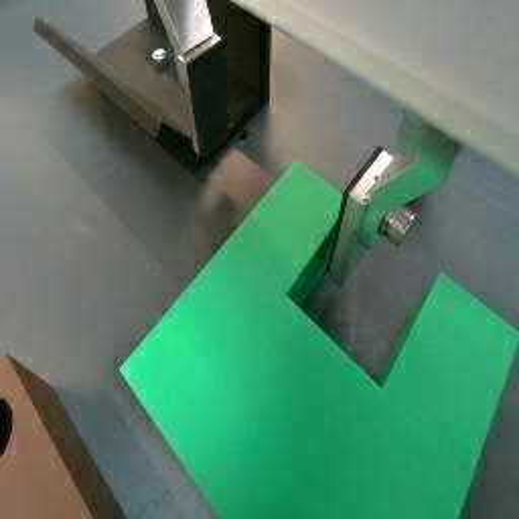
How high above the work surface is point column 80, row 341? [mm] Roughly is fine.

roughly 0 mm

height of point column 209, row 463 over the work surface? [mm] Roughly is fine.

roughly 30 mm

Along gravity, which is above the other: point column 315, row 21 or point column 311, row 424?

point column 315, row 21

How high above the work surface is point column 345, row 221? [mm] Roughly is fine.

roughly 39 mm

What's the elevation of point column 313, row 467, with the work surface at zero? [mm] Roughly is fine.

roughly 30 mm

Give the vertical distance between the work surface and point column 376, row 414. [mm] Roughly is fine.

roughly 30 mm

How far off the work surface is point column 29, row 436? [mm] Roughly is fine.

roughly 30 mm

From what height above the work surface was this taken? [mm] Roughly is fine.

roughly 134 mm

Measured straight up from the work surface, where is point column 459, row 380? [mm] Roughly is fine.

roughly 30 mm

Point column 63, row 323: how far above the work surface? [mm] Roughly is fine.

roughly 0 mm

